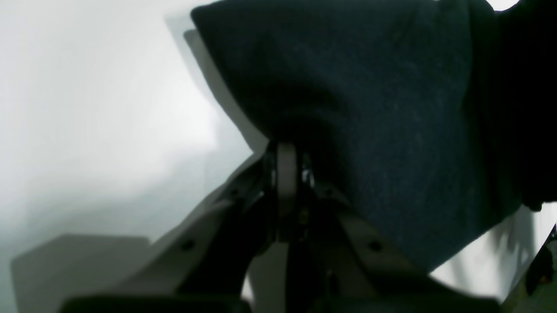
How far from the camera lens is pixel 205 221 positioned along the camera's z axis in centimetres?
7.2

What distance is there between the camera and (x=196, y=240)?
6.5 cm

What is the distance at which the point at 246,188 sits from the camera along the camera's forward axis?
9.1cm

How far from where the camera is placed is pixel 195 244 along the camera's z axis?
0.064m

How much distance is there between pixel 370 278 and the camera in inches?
2.11

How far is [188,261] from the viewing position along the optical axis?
5.8 cm

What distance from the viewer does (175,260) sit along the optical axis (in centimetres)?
5.8

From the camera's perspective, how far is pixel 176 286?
0.051 m
